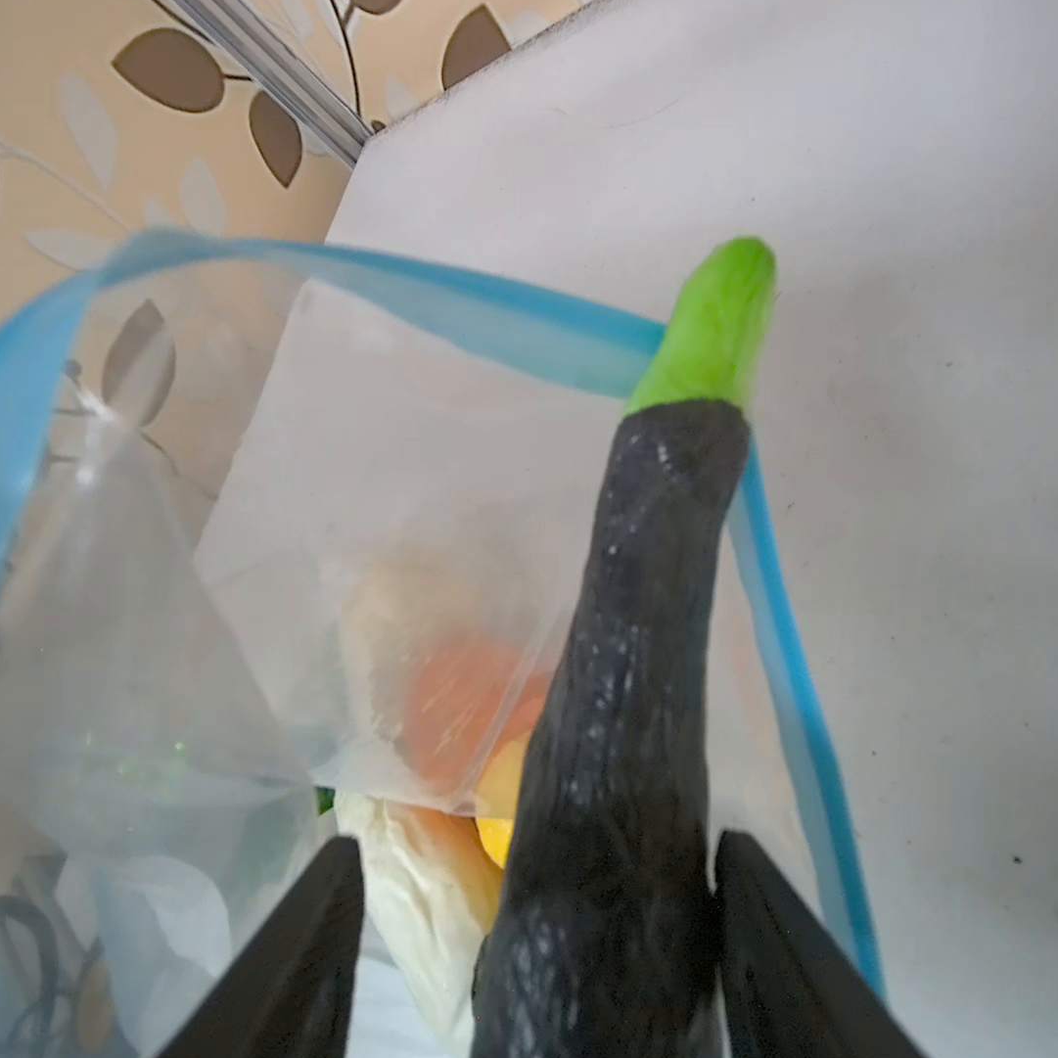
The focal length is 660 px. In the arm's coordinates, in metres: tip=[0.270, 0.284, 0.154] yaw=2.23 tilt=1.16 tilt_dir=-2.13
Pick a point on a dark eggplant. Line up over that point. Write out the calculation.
Dark eggplant: pixel (632, 639)
Spot straight below the gripper: (532, 871)
Error right in the picture ~ 0.026 m
Error up in the picture ~ 0.023 m
Picture right, in the arm's axes = (cos(yaw), sin(yaw)) = (cos(2.23), sin(2.23)) = (-0.612, 0.790)
Picture up, in the arm's axes = (-sin(yaw), cos(yaw)) = (-0.790, -0.612)
Move = error right * picture right + error up * picture up = 0.026 * (-0.612, 0.790) + 0.023 * (-0.790, -0.612) = (-0.034, 0.006) m
Goal = tip + move = (0.270, 0.284) + (-0.034, 0.006) = (0.236, 0.290) m
Distance to move = sqrt((-0.034)**2 + 0.006**2) = 0.035 m
Lined up before the move (within 0.02 m)? 0.035 >= 0.02, so no
